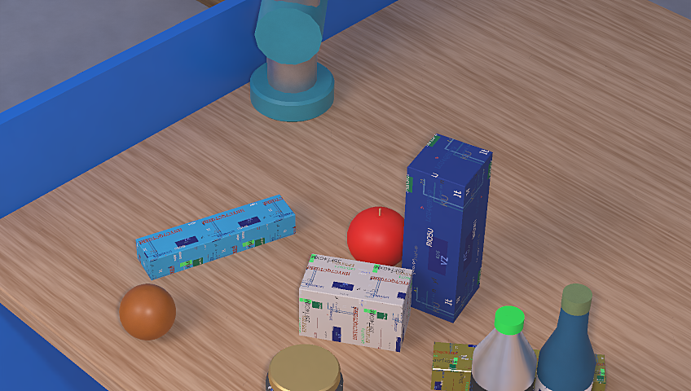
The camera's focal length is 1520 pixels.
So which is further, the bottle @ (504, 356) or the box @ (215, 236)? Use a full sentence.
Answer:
From the camera's viewpoint, the farther of the bottle @ (504, 356) and the box @ (215, 236) is the box.
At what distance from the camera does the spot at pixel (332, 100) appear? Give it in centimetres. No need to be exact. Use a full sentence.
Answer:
The camera is separated from the spot at pixel (332, 100) by 217 centimetres.
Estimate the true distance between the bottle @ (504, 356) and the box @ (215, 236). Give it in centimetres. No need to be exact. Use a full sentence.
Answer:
Taking depth into account, the bottle @ (504, 356) and the box @ (215, 236) are 48 centimetres apart.
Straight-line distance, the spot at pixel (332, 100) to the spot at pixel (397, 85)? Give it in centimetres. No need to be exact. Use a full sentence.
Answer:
A straight line from the spot at pixel (332, 100) to the spot at pixel (397, 85) would be 11 centimetres long.
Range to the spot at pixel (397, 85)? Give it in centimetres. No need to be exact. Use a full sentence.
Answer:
From where the picture was taken, the spot at pixel (397, 85) is about 222 centimetres away.
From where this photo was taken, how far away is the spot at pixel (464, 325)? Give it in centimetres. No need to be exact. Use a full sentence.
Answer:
In this image, the depth of the spot at pixel (464, 325) is roughly 183 centimetres.
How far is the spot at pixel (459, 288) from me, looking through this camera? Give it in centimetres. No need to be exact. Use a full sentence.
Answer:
Seen from the camera, the spot at pixel (459, 288) lies at a depth of 181 centimetres.
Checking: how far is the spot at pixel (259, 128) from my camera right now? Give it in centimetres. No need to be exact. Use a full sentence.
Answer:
In this image, the depth of the spot at pixel (259, 128) is roughly 213 centimetres.
